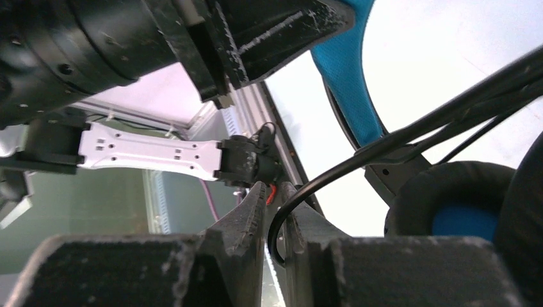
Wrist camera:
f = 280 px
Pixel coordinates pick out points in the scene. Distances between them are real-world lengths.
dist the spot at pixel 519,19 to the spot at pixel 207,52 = 0.42 m.
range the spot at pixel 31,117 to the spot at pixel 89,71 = 0.05 m.
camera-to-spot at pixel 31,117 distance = 0.15 m.
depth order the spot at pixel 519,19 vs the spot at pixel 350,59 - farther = The spot at pixel 519,19.
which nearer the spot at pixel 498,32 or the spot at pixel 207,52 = The spot at pixel 207,52.
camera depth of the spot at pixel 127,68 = 0.14 m.
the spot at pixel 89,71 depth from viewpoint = 0.13 m.
